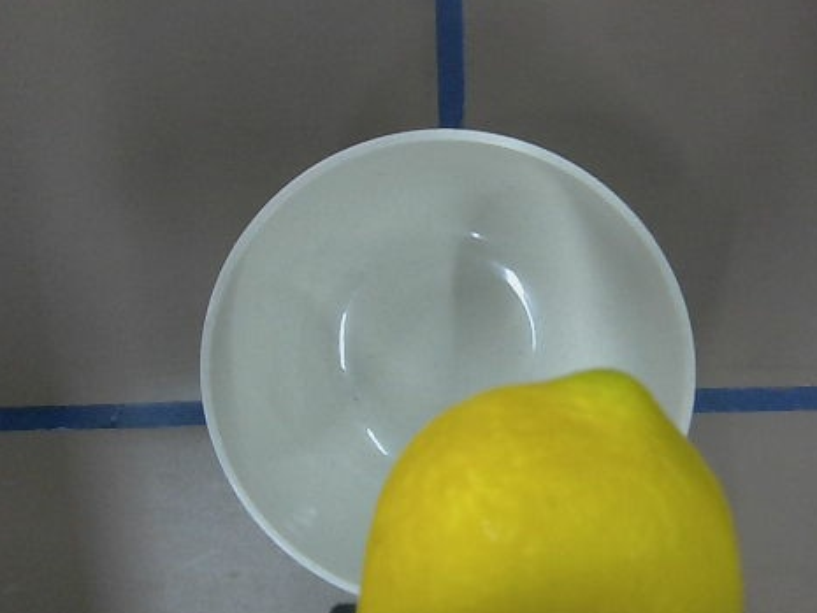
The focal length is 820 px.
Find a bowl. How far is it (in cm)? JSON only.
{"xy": [429, 269], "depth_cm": 31.6}
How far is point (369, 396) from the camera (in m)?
0.32
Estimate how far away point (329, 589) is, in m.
0.34
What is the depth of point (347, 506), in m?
0.29
